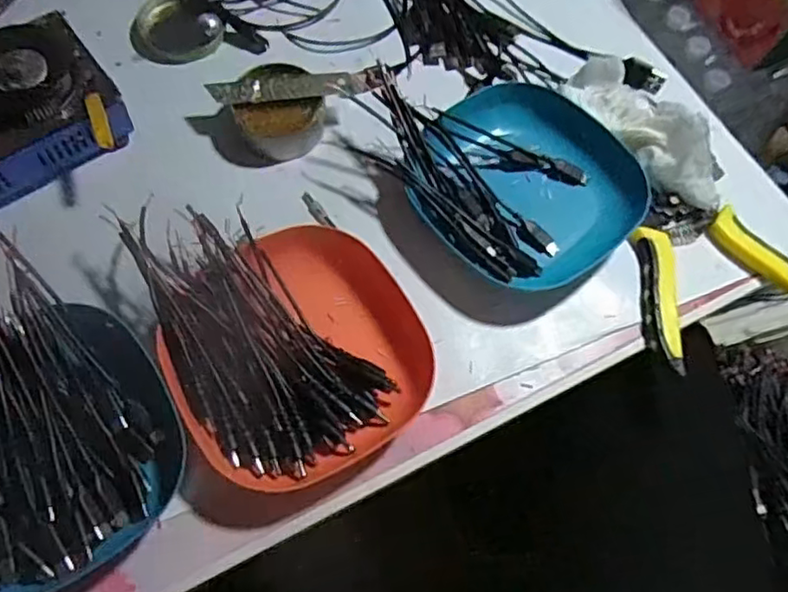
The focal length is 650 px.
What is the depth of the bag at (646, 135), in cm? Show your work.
Opposite edges: (582, 65), (720, 205)
Actual size ≈ 13.3 cm
Apparent size = √((720 − 582)² + (205 − 65)²) = 197 px
Distance from the camera = focal length × actual size ÷ apparent size = 650 × 13.3 ÷ 197 = 43.9 cm
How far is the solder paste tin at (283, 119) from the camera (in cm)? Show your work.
Opposite edges: (278, 63), (278, 162)
Actual size ≈ 6.8 cm
Apparent size = 162 − 63 = 99 px
Distance from the camera = focal length × actual size ÷ apparent size = 650 × 6.8 ÷ 99 = 44.6 cm
